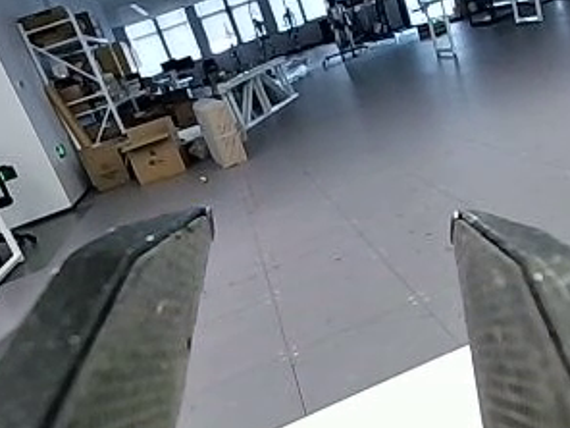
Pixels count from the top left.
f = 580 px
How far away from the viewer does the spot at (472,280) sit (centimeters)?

8.6 cm

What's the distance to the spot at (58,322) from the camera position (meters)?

0.066 m

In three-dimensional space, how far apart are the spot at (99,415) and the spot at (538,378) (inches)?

1.9 in

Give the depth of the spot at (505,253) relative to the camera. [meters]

0.073 m

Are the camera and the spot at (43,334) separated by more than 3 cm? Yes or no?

yes

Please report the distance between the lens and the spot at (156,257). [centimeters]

7.9 cm

